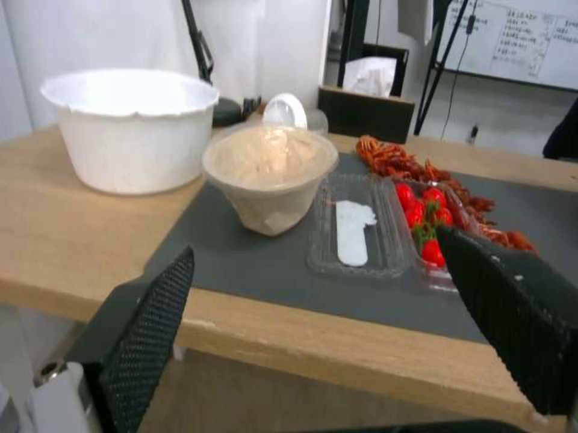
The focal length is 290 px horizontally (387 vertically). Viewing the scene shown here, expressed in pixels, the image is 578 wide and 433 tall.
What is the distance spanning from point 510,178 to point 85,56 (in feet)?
3.73

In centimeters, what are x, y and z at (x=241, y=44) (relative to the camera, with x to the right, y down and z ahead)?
(-12.6, -35.7, 79.5)

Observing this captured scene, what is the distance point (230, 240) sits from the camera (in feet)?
1.12

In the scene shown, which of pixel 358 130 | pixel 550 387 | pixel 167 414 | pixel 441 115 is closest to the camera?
pixel 550 387

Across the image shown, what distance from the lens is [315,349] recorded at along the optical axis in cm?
24.1

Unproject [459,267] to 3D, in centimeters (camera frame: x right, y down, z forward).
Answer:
(6.1, 1.3, 10.3)

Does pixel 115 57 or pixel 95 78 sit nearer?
pixel 95 78

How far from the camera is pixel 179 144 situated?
392mm

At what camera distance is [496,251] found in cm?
9.0

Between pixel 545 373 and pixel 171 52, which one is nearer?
pixel 545 373

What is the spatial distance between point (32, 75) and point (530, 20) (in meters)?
3.01

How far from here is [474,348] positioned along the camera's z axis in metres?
0.25

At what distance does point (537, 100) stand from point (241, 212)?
324.2 centimetres

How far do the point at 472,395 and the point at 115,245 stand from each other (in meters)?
0.35

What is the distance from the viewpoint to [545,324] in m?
0.07

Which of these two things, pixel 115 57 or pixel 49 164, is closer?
pixel 49 164

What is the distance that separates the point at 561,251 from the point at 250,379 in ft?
3.30

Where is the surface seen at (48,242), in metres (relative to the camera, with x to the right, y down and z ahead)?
(-0.254, 0.018, 0.310)

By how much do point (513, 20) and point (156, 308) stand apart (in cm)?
295.8

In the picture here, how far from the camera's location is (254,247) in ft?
1.11

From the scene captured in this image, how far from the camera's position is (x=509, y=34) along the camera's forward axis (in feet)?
7.29

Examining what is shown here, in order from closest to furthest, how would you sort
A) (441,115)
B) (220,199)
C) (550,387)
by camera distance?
(550,387)
(220,199)
(441,115)

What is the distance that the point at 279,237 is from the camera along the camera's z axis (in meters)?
0.36
